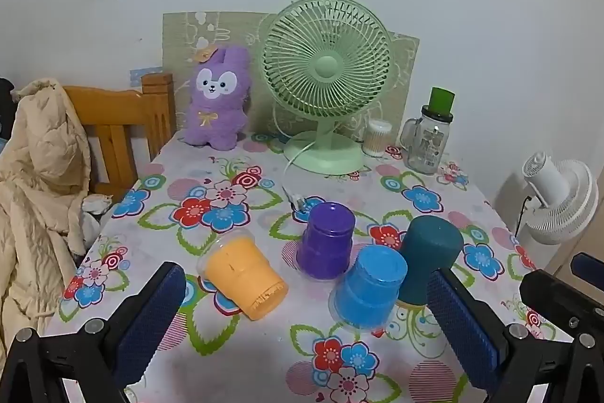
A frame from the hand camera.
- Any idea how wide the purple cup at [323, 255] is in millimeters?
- About 58 mm.
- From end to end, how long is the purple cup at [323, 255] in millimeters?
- About 93 mm.
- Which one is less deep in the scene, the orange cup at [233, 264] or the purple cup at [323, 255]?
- The orange cup.
